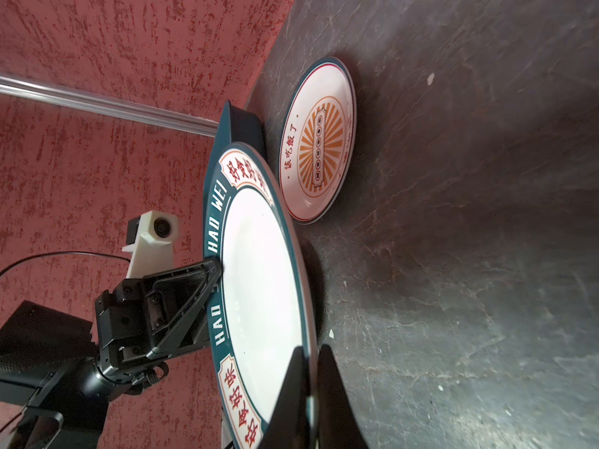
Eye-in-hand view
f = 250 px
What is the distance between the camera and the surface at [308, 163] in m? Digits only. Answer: 0.333
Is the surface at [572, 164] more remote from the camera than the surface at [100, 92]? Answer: No.
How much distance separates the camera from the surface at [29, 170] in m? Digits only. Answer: 0.610
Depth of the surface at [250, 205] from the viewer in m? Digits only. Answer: 0.156
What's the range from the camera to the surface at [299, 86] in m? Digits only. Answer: 0.338
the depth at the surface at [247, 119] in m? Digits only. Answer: 0.481
